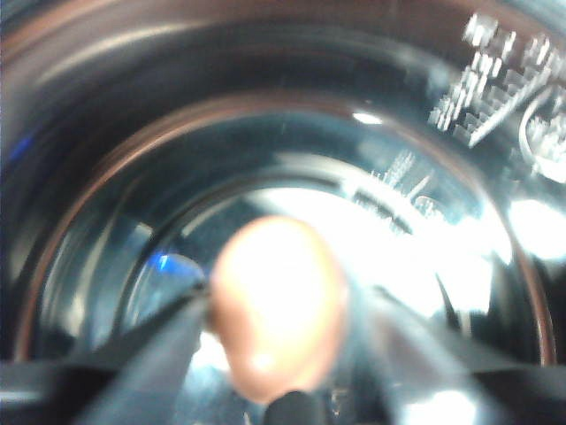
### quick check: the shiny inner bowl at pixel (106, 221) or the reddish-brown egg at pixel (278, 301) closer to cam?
reddish-brown egg

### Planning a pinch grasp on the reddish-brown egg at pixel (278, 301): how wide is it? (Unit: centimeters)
4.6

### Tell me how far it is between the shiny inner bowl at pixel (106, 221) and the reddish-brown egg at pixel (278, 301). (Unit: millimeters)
93

